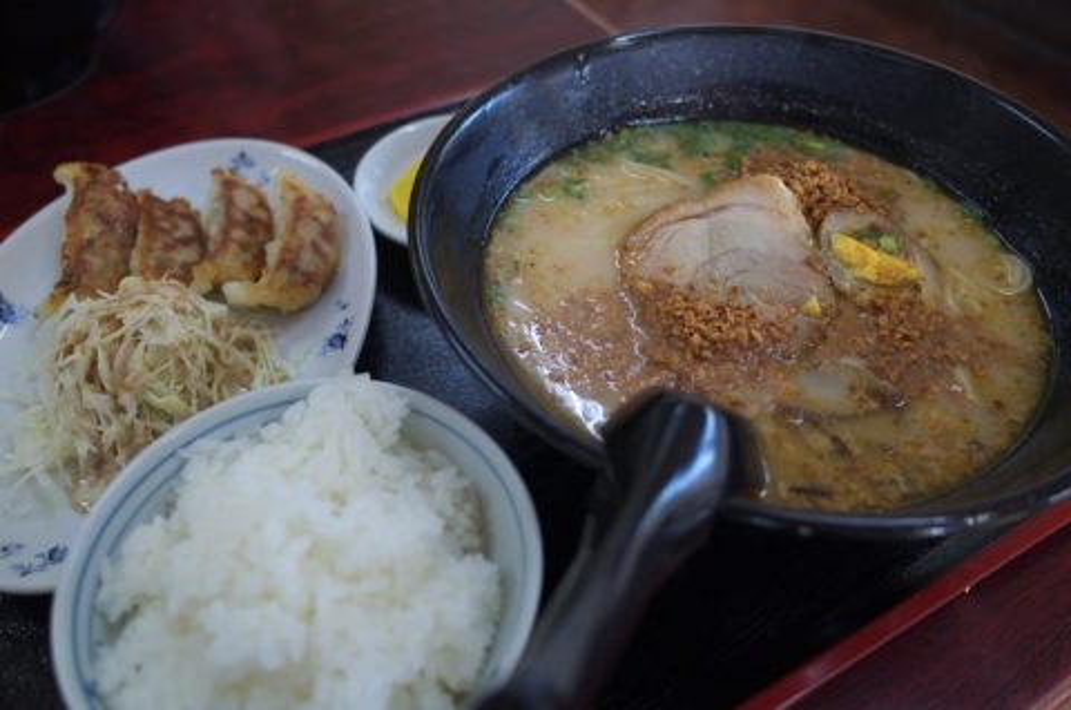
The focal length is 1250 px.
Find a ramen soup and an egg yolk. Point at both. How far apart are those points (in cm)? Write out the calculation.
Ramen soup: pixel (775, 302), depth ≈ 38.3 cm
Egg yolk: pixel (871, 262), depth ≈ 39.0 cm
Gap in the image plane ≈ 3.4 cm
Depth gap = 39.0 − 38.3 = 0.7 cm
Total distance = √(gap in the image plane² + depth gap²) = √(3.4² + 0.7²) = 3.5 cm
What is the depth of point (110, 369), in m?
0.401
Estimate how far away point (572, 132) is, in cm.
42.5
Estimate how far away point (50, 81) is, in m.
0.525
